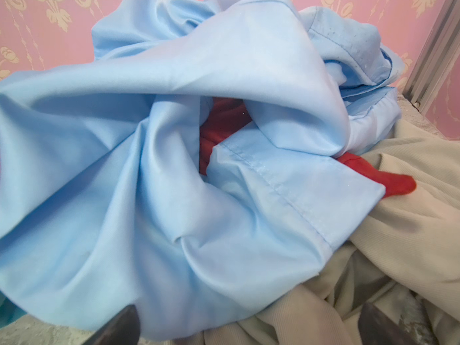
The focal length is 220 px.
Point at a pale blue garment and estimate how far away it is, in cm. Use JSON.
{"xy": [114, 229], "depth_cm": 10.0}
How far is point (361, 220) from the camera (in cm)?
12.8
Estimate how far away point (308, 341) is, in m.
0.109
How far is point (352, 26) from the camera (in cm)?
19.0
